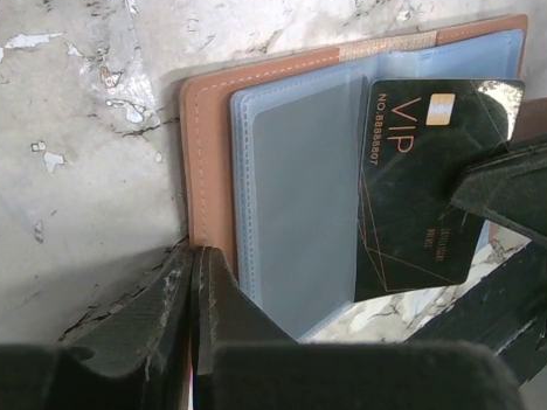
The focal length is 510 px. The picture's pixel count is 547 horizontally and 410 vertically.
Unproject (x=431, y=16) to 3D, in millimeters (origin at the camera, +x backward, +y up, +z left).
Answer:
(-185, 67, -56)

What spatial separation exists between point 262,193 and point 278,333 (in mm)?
70

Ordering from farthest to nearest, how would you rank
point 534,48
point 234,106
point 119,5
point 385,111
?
point 534,48, point 385,111, point 234,106, point 119,5

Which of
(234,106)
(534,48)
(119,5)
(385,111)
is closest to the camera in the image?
(119,5)

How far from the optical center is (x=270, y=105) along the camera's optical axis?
14.1 cm

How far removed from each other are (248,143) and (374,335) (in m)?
0.13

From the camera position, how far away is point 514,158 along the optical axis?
0.18 meters

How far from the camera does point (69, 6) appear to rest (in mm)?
107

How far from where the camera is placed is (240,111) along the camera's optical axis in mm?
135

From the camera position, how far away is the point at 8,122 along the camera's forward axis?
0.350 feet

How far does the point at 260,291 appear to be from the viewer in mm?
161

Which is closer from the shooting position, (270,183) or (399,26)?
(270,183)

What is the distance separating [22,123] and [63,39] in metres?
0.02

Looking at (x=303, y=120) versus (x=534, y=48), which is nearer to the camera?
(x=303, y=120)

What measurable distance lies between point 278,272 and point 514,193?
8.9cm

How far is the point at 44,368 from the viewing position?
33 mm

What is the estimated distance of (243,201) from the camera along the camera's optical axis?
14.6cm

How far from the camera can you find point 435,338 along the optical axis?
0.27 meters

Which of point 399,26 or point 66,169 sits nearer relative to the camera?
point 66,169

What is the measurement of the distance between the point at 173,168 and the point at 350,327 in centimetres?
11.7

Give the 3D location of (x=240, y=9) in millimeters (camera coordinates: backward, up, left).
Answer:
(-135, 52, 9)

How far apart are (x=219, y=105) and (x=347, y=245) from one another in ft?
0.25

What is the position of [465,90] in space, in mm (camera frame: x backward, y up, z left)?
(-172, 38, -63)
